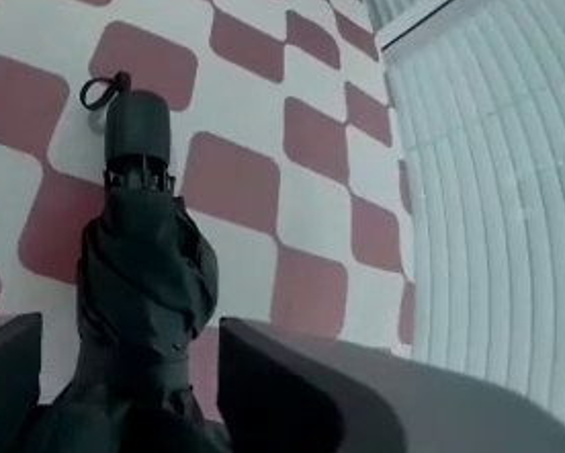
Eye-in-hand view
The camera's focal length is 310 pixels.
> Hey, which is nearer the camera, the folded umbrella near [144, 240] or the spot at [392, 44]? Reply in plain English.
Comparing how far the folded umbrella near [144, 240] and the spot at [392, 44] are from the camera, the nearer is the folded umbrella near [144, 240].
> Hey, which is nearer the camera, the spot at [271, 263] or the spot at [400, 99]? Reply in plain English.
Comparing how far the spot at [271, 263] and the spot at [400, 99] are from the camera, the nearer is the spot at [271, 263].
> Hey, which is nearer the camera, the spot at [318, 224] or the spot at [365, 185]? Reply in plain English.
Comparing how far the spot at [318, 224] and the spot at [365, 185] are from the camera, the nearer is the spot at [318, 224].
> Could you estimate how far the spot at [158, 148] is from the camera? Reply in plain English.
From the viewpoint of this photo, the spot at [158, 148] is 15.9 cm away.
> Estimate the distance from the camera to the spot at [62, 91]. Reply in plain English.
From the lens, the spot at [62, 91] is about 16.1 cm away.
